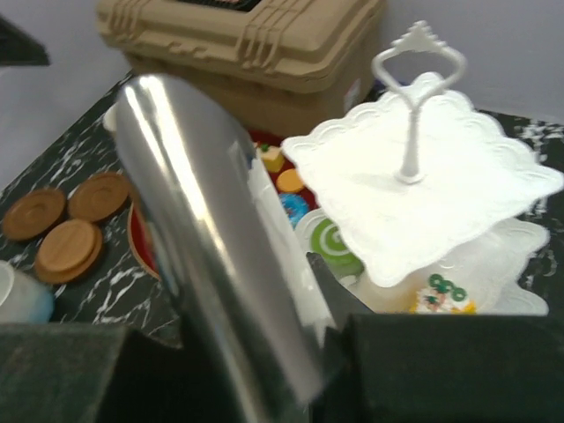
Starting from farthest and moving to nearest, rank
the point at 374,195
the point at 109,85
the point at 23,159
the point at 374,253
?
the point at 109,85
the point at 23,159
the point at 374,195
the point at 374,253

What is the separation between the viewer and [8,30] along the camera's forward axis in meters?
0.355

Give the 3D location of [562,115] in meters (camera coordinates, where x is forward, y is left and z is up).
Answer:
(0.585, -0.455, 0.155)

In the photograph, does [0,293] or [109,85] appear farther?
[109,85]

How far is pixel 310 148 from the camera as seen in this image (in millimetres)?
302

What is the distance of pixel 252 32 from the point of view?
19.91 inches

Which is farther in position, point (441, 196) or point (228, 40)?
point (228, 40)

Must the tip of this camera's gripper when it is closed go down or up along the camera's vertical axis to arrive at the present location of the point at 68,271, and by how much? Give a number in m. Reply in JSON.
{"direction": "down", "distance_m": 0.072}

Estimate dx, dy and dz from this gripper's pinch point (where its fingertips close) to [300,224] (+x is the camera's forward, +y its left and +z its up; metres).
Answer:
(0.261, -0.018, 0.005)

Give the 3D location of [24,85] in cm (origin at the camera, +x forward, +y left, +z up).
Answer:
(78.3, 50.6, 24.7)

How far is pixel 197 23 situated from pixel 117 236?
351 mm

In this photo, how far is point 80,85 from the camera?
882mm

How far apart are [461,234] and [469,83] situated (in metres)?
0.508

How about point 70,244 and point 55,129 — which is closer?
point 70,244

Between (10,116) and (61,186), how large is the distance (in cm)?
19.4

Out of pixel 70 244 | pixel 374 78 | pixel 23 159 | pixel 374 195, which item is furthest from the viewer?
pixel 23 159

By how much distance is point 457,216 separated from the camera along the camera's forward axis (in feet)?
0.787

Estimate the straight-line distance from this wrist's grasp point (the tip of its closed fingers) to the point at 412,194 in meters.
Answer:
0.144

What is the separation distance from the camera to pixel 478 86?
627 millimetres

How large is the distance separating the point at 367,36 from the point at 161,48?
12.43 inches

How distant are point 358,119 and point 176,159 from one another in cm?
25.5

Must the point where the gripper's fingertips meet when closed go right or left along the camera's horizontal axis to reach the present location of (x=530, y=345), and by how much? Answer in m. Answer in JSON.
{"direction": "right", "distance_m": 0.019}

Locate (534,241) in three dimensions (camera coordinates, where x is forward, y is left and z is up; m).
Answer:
(0.336, -0.234, -0.027)

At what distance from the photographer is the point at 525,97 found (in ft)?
1.956

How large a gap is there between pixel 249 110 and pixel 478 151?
449 millimetres

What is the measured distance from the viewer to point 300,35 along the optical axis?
0.478m

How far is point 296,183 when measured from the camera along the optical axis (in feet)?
1.984
